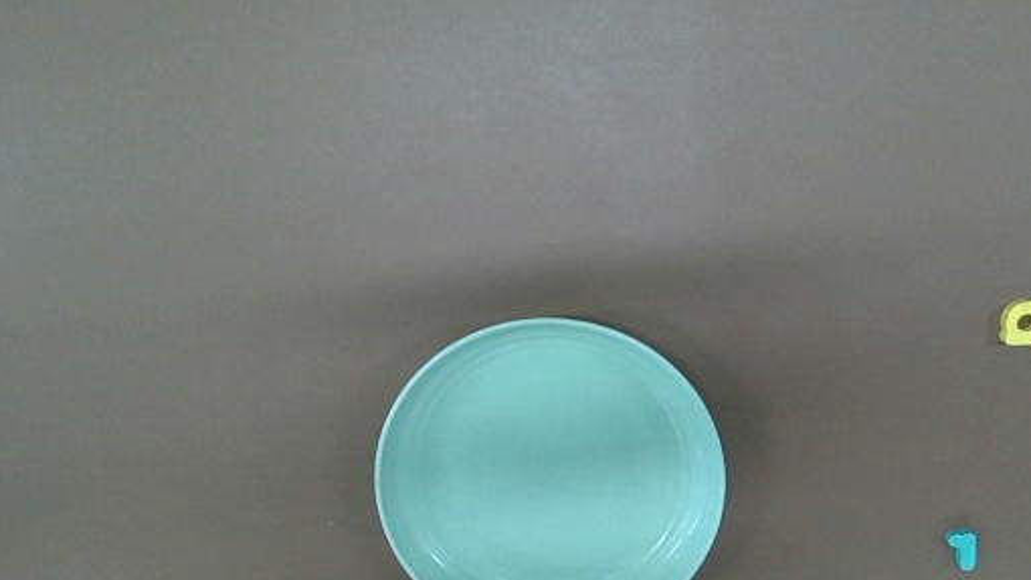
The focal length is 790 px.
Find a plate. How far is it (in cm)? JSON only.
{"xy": [550, 459], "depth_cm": 46.0}
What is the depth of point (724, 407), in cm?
45.7
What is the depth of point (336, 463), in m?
0.47
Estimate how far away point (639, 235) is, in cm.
43.3
